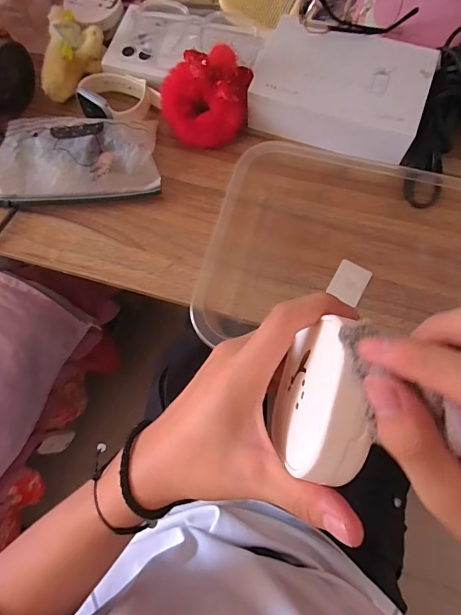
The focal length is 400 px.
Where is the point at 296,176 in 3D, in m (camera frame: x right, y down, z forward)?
(0.066, -0.130, 0.398)

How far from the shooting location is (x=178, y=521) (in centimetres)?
43.5

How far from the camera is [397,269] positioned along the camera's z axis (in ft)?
1.215

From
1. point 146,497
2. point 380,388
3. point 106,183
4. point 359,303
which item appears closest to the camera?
point 380,388

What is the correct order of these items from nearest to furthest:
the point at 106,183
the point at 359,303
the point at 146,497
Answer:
the point at 146,497
the point at 359,303
the point at 106,183

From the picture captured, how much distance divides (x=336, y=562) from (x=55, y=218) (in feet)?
1.499

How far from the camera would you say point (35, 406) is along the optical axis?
671 millimetres

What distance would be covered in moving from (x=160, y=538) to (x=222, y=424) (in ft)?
0.957

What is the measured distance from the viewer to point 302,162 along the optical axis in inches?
15.58

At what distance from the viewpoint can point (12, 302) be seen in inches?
23.62

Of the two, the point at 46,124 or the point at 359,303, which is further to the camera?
the point at 46,124

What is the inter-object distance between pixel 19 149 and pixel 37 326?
313 mm

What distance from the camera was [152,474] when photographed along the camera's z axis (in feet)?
0.743

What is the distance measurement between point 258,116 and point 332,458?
35.0 cm

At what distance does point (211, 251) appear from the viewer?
342mm

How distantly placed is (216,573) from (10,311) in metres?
0.464

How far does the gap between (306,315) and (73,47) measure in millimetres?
414

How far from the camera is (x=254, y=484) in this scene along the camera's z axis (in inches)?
7.78

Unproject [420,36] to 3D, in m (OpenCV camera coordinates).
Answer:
(0.201, -0.287, 0.421)

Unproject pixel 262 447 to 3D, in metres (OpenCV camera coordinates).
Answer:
(0.016, 0.072, 0.204)

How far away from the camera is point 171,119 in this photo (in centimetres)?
40.5

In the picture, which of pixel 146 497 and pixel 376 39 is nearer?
pixel 146 497

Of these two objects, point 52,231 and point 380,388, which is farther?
point 52,231
